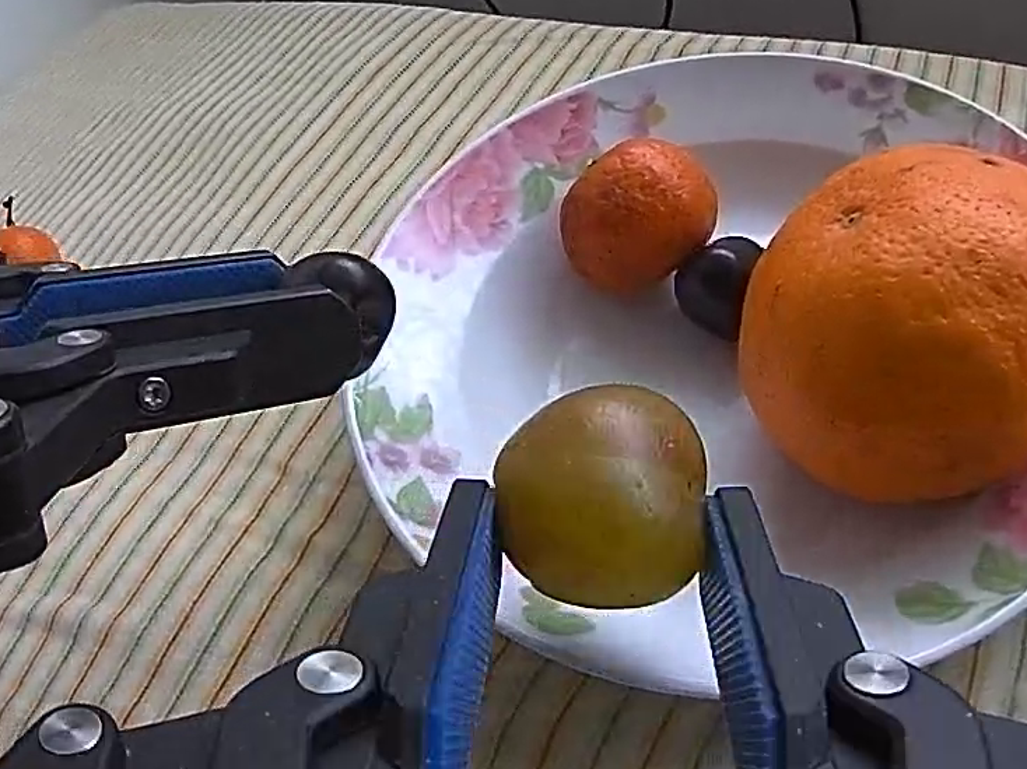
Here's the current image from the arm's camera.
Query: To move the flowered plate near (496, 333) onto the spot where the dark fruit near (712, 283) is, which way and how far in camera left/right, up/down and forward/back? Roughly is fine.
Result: 51 millimetres right, 12 millimetres up, 13 millimetres back
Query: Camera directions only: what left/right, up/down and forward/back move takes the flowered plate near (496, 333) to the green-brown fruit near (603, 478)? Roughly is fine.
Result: 24 millimetres right, 13 millimetres down, 102 millimetres back
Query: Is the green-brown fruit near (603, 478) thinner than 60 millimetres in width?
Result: yes
